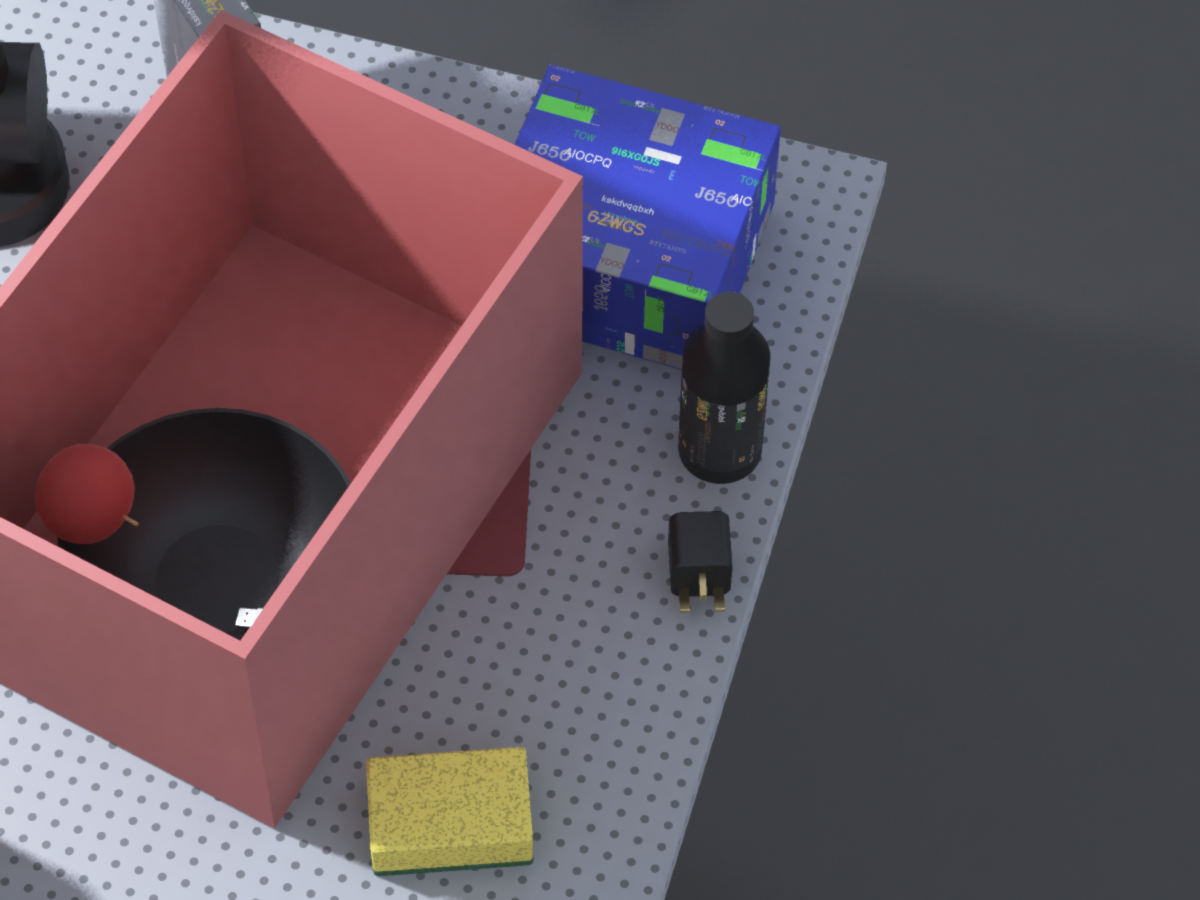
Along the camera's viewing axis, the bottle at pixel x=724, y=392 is 2.1 m out.
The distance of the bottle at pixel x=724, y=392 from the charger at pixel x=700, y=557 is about 0.1 m.
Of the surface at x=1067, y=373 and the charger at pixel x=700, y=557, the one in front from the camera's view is the charger at pixel x=700, y=557.
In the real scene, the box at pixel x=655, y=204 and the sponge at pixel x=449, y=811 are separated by 0.4 m, point to point.
